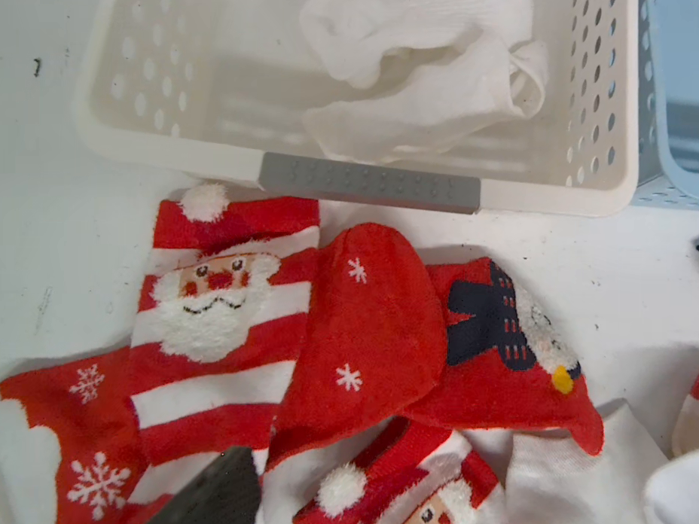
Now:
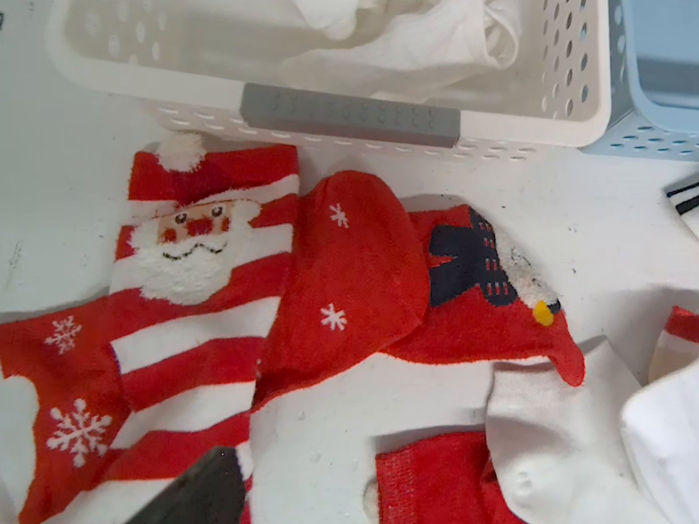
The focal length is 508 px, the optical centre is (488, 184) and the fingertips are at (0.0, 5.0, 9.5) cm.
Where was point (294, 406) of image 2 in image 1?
[308, 466]
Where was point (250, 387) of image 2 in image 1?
[263, 448]
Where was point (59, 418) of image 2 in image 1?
[80, 471]
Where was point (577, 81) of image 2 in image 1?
[604, 141]
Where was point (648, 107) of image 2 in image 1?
[678, 173]
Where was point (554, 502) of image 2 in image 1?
out of view
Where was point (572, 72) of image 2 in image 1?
[598, 129]
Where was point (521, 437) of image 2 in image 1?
[543, 517]
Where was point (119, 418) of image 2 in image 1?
[137, 472]
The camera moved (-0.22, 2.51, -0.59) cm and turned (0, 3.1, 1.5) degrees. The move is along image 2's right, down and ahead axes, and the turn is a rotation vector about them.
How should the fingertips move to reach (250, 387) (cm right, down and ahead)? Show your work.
Same point in image 1: (263, 448)
Lens distortion: small
Without the rotation = (263, 448) rotated by (0, -3.1, -1.5) degrees = (237, 461)
Disparity in y = 461 - 387 = 74 px
Pixels from centre = 461 - 184 = 277 px
Depth = (focal length * move down - pixels from centre * move ahead) / disparity = (508 * 2.51 - 277 * (-0.59)) / 74 = (1275.08 - (-163.43)) / 74 = 1438.51 / 74 = 19.4 cm
Right of the camera ≈ -9.2 cm
Down from the camera ≈ 7.3 cm
From the fingertips = (right, down, depth) - fingertips = (-9.2, 7.3, 19.4) - (0.0, 5.0, 9.5) = (-9.2, 2.3, 9.9) cm
Between the fingers? no
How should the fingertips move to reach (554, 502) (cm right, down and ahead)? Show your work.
Same point in image 1: out of view, so can't triangulate
Depth by eye ≈ 22.9 cm
Right of the camera ≈ 3.0 cm
Down from the camera ≈ 13.5 cm
From the fingertips = (right, down, depth) - fingertips = (3.0, 13.5, 22.9) - (0.0, 5.0, 9.5) = (3.0, 8.5, 13.4) cm
Between the fingers? no
